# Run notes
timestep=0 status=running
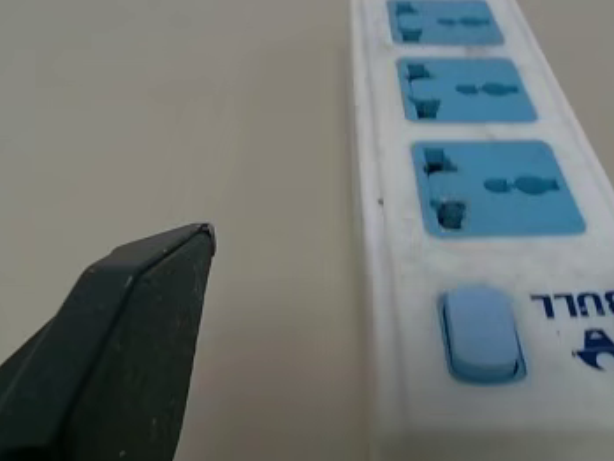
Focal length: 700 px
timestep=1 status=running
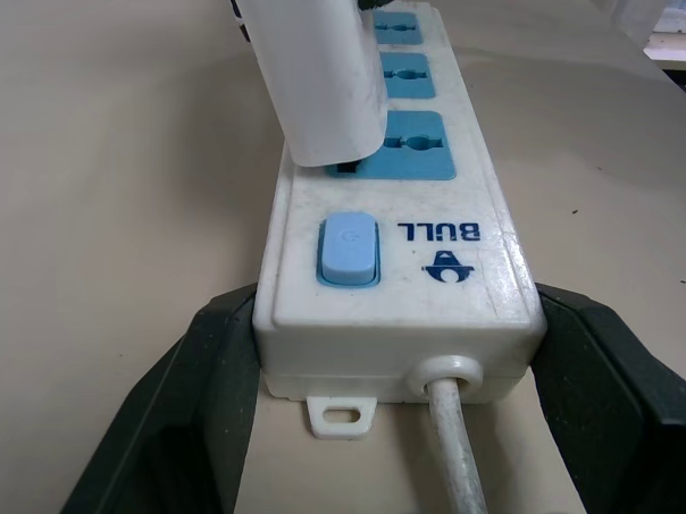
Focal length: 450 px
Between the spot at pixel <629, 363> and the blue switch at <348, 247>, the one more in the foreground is the spot at pixel <629, 363>.
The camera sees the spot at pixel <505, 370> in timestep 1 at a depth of 9.3 cm.
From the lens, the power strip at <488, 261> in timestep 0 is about 12.7 cm away.
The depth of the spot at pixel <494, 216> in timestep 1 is 10.3 cm.
